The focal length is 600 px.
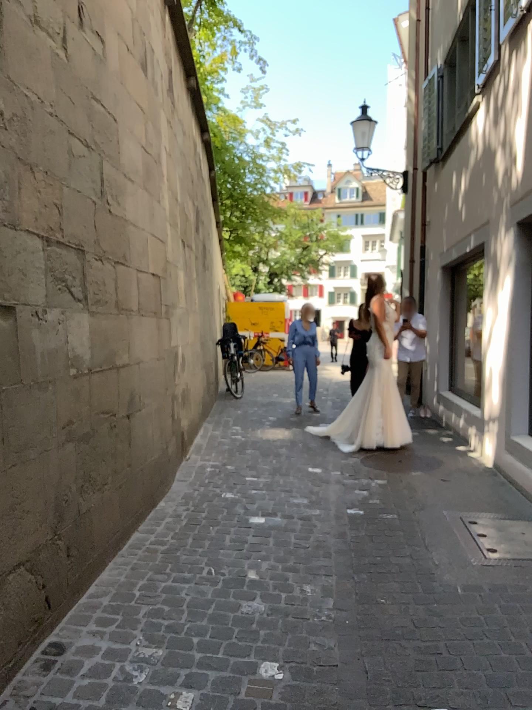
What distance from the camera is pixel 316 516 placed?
155 inches

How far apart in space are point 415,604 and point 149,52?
419cm

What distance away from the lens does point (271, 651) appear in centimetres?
235

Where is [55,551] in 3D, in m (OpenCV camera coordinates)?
(-0.89, 0.83, 2.50)

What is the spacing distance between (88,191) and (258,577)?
2.13 meters

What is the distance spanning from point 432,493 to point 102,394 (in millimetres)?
2567

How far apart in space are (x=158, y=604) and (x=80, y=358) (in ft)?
3.90

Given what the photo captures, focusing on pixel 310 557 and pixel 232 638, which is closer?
pixel 232 638

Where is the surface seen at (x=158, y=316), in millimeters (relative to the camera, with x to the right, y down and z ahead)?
(-794, -267, 4340)

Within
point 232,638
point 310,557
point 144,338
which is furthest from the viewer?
point 144,338

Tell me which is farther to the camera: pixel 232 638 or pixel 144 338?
pixel 144 338

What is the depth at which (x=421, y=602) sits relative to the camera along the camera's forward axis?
2.75 metres

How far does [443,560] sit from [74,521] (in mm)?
1909

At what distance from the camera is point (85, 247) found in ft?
9.76

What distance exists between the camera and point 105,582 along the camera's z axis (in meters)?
2.88

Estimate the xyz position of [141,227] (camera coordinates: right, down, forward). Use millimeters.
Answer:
(-842, -839, 3996)

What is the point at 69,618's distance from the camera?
2539mm

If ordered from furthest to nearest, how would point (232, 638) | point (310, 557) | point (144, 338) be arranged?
point (144, 338) → point (310, 557) → point (232, 638)

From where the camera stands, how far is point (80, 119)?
2973mm

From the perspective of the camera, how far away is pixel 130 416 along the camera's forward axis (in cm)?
362

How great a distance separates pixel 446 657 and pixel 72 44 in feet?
10.5

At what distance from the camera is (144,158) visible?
418 cm
